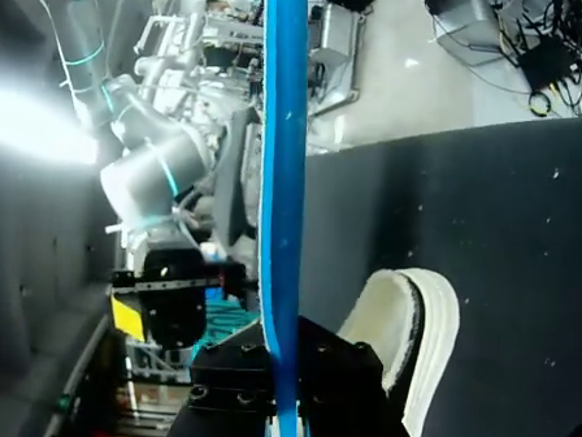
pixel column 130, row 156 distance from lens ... 352 millimeters
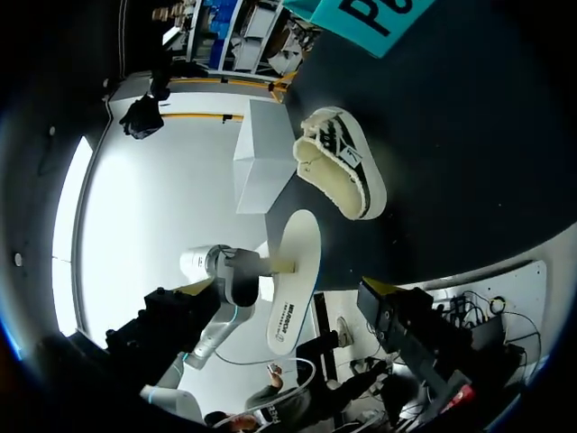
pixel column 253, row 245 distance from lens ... 1643 millimeters
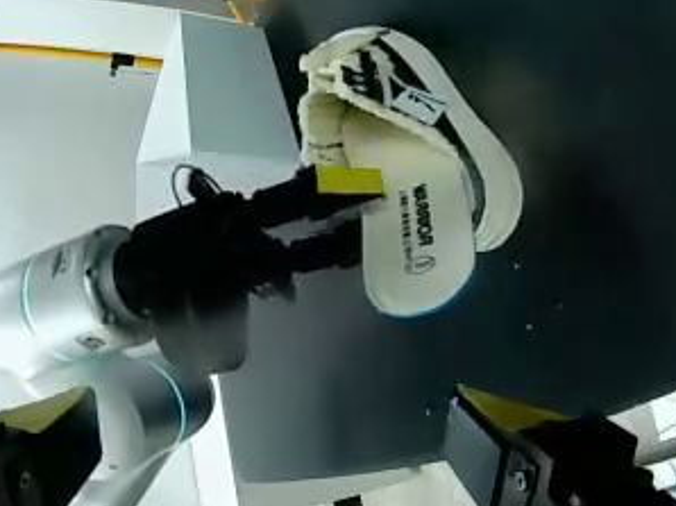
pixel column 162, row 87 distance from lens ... 722 millimeters
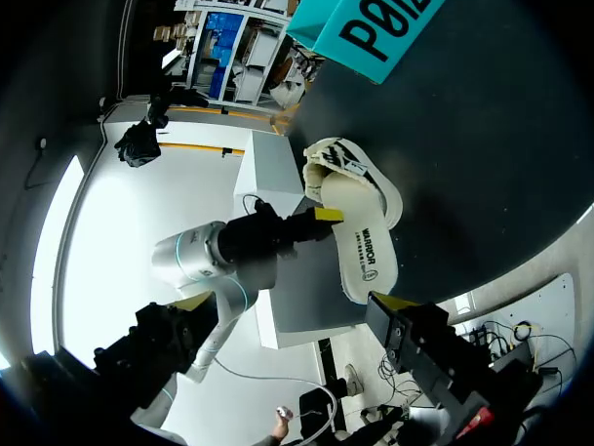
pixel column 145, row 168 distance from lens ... 1597 millimeters
